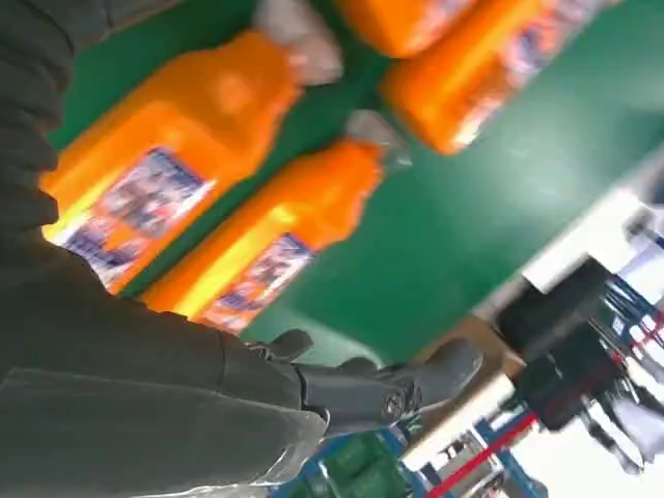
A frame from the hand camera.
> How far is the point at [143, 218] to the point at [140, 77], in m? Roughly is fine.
0.09 m
